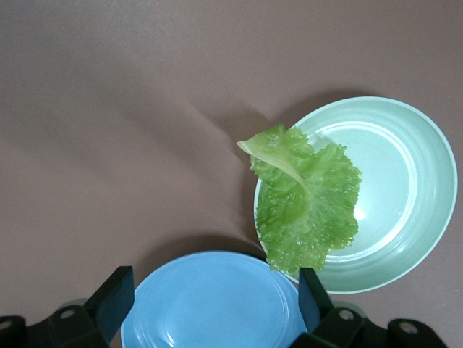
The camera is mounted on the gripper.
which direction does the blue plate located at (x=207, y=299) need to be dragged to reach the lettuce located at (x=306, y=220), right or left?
right
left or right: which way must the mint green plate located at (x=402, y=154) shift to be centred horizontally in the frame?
left
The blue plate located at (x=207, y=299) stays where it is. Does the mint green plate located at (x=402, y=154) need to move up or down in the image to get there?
down
